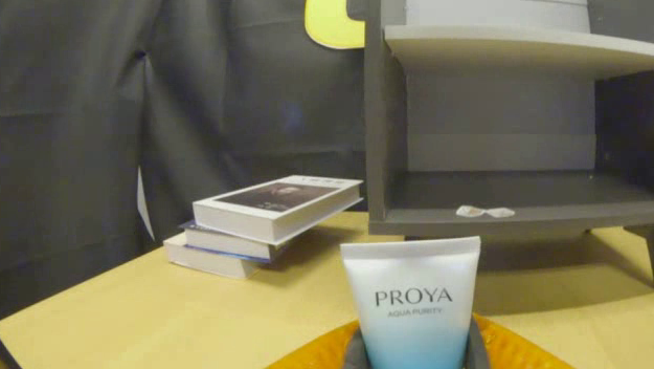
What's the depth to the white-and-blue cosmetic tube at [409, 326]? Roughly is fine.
Approx. 11cm

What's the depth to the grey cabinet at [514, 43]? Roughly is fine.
Approx. 26cm

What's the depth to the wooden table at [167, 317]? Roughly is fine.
Approx. 39cm

